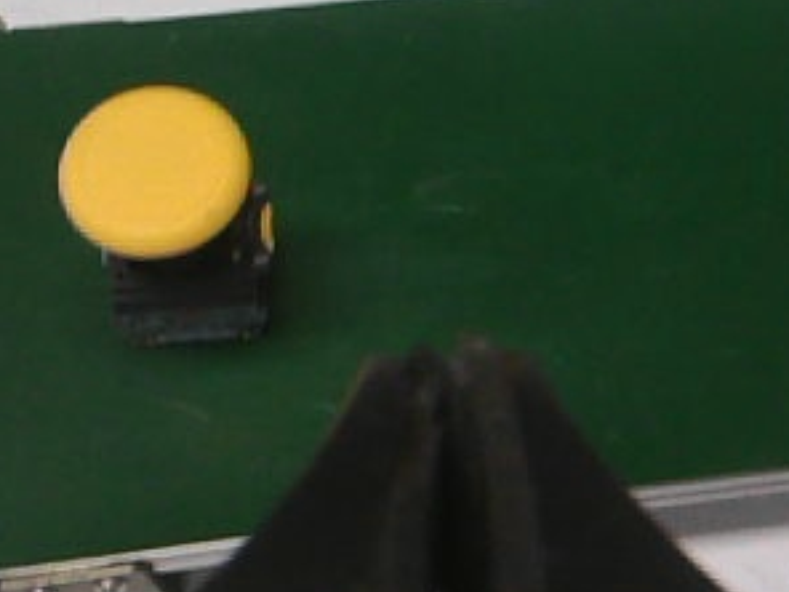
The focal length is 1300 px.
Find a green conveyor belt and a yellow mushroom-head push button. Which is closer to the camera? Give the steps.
Green conveyor belt: pixel (670, 185), depth ~ 34.7 cm
Yellow mushroom-head push button: pixel (155, 166), depth ~ 28.6 cm
Comparison: 28.6 < 34.7
Closer: yellow mushroom-head push button
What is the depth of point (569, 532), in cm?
8.5
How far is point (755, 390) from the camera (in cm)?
32.1
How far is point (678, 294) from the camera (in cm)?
33.3
